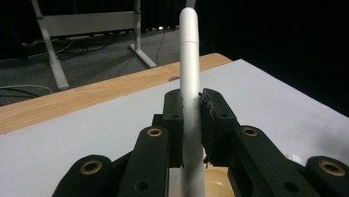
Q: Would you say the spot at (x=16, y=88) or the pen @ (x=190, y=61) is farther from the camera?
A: The spot at (x=16, y=88)
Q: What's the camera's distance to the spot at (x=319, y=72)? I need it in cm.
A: 70.4cm
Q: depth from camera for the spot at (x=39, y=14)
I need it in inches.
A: 47.8in
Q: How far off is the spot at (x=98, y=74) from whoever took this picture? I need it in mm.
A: 1494mm
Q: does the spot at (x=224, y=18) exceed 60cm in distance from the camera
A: Yep
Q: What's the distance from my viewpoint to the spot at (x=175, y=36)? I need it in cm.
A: 234.3cm
